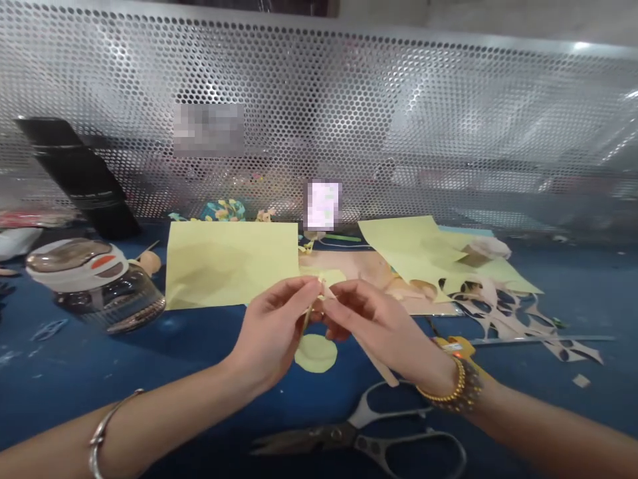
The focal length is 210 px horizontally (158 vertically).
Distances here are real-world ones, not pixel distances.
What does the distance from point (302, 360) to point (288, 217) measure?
0.39 m

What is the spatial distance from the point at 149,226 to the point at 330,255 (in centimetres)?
50.3

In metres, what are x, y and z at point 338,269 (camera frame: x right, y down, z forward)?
(0.041, 0.085, 0.445)

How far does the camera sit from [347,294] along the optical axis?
22.8 centimetres

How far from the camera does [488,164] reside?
0.51 meters

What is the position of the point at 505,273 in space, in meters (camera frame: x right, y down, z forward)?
(0.398, 0.095, 0.472)

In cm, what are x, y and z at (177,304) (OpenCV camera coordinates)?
(-23.3, 14.0, 33.0)

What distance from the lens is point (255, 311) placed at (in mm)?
196

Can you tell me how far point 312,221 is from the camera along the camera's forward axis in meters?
0.52

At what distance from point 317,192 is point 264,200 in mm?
138

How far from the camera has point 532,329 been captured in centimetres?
36.4

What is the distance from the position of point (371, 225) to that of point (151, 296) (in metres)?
0.49

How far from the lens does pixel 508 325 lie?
1.202 feet

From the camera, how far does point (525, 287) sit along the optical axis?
442 millimetres

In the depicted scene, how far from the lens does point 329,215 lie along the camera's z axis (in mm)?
510

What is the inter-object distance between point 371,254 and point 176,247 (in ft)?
1.36

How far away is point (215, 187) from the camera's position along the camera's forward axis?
0.53m
